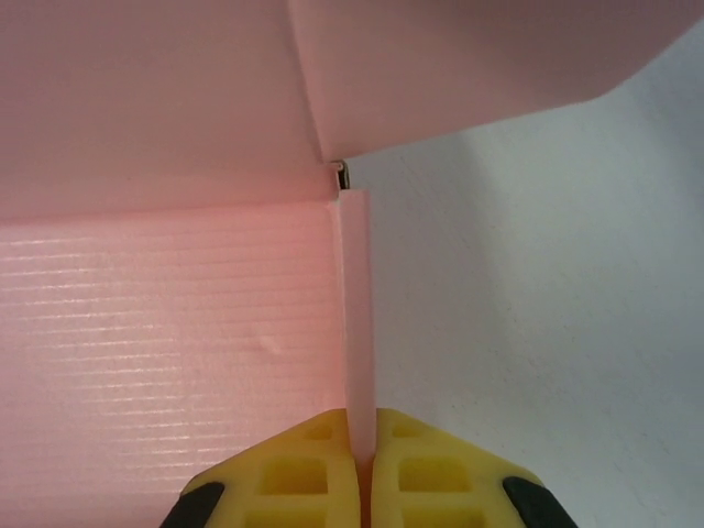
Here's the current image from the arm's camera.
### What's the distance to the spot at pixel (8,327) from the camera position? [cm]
10.7 cm from the camera.

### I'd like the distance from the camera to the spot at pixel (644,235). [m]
Somewhere near 0.098 m.

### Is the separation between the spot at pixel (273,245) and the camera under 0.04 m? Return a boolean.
false

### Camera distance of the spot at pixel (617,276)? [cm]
Close to 10.0 cm.

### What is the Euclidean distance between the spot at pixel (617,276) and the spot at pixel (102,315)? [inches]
~4.9 in

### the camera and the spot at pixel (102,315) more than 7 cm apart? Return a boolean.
true

